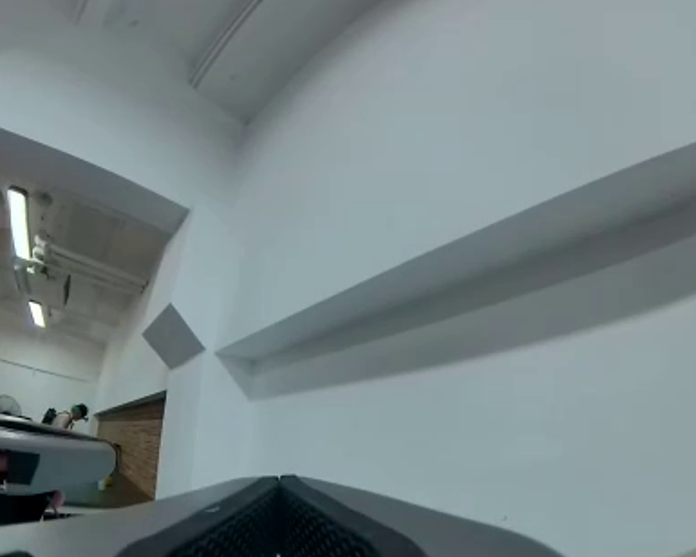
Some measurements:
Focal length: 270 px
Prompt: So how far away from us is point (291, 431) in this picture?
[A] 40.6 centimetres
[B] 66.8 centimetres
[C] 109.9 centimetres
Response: B

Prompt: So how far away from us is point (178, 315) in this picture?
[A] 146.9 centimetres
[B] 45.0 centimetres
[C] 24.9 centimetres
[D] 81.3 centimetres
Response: D

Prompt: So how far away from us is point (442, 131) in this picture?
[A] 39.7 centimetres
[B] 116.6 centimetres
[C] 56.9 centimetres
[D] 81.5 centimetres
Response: C

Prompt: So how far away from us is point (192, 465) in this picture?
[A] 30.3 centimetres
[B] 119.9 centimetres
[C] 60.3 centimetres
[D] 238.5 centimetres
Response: C

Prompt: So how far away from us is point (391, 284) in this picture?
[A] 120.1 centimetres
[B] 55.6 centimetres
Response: B

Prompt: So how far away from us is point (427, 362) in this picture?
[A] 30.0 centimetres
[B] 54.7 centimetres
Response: B

